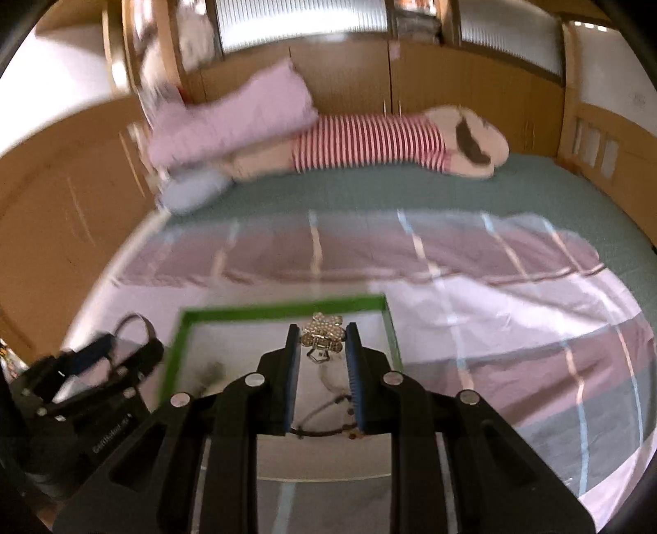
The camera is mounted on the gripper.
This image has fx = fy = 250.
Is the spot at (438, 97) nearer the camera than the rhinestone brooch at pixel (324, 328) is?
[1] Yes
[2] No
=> [2]
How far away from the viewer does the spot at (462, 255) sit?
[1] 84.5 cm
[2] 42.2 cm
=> [2]
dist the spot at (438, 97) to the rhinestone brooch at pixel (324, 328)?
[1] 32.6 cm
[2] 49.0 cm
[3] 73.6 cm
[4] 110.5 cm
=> [4]
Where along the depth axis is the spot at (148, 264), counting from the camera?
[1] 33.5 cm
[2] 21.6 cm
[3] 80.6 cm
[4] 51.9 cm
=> [4]
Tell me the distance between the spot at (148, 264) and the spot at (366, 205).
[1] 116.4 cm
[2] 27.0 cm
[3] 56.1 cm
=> [3]
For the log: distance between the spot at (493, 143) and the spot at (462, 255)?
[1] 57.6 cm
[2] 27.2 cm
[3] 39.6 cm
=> [1]
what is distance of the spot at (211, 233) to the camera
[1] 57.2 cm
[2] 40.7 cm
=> [1]
